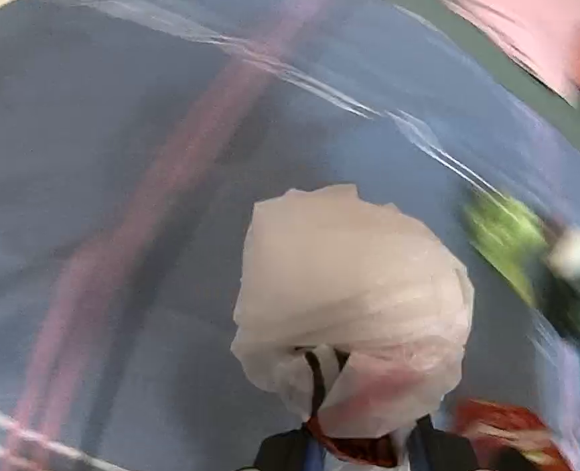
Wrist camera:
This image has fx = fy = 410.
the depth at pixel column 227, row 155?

Depth: 26 cm.

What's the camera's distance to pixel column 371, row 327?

Depth: 8 cm.

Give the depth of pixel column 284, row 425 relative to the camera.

That's 19 cm.

